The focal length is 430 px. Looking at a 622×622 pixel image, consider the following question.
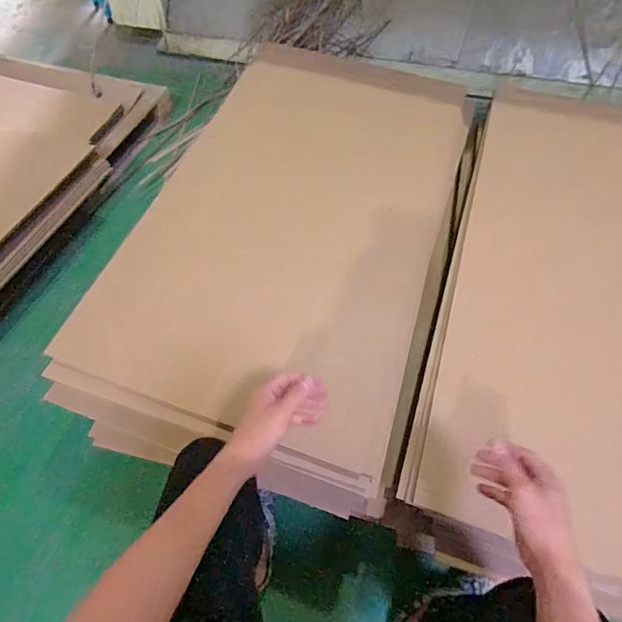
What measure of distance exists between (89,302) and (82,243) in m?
0.563

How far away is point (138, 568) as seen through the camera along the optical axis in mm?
394

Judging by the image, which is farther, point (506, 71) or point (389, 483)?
point (506, 71)

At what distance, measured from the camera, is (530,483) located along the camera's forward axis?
51.0 cm

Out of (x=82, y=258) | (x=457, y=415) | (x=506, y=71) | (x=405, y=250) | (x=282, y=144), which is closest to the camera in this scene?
(x=457, y=415)

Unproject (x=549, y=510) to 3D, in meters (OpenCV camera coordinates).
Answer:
(0.257, 0.216, 0.490)

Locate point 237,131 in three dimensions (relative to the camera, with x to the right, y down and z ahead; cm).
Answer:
(-21.1, -50.8, 120.1)

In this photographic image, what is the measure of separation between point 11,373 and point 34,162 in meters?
0.997

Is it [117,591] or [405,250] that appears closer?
[117,591]

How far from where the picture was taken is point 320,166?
118.2 cm

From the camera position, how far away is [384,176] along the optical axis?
116.9 cm

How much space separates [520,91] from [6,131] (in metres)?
1.993

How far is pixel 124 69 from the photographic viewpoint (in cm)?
206.5

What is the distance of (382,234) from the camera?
1.066 meters

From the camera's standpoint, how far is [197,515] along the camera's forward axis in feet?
1.434

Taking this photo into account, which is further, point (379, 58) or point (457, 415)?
point (379, 58)

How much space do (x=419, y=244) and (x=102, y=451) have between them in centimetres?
90.7

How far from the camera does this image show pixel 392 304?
0.932 m

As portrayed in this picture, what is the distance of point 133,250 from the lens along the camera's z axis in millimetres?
951

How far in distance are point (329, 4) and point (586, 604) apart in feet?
6.297

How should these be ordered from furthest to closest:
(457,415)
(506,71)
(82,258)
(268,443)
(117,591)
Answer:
(506,71) → (82,258) → (457,415) → (268,443) → (117,591)

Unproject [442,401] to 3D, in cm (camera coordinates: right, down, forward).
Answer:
(23.8, 16.6, 80.9)

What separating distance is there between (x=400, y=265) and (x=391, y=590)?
0.679 metres
